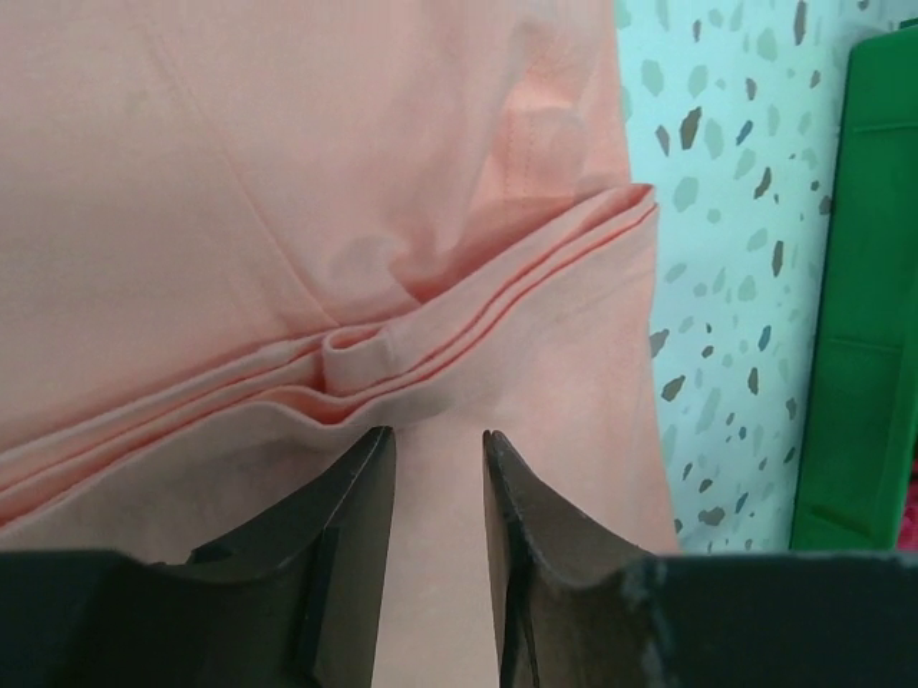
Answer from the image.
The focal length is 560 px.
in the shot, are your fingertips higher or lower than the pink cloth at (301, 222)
In the shot, the fingertips appear lower than the pink cloth at (301, 222).
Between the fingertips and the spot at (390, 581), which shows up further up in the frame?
In the frame, the fingertips appear further up.
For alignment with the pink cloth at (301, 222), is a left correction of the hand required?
Yes
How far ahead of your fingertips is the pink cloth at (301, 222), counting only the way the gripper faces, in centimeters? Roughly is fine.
The pink cloth at (301, 222) is 3 centimeters ahead.
